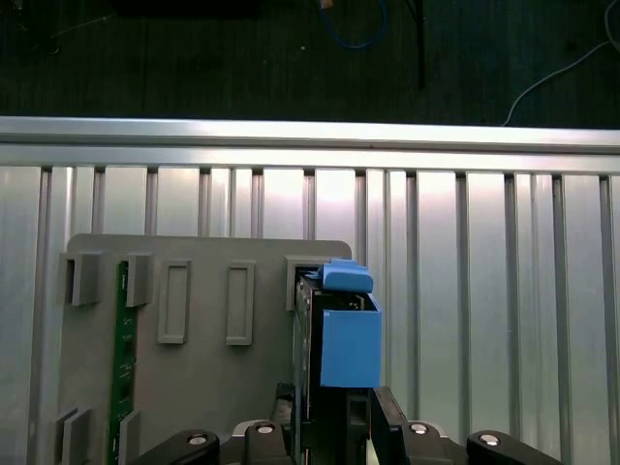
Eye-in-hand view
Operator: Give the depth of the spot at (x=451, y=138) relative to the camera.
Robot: 30.0 cm
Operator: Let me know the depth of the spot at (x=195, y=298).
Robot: 27.5 cm
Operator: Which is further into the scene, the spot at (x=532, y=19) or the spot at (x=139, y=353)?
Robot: the spot at (x=532, y=19)
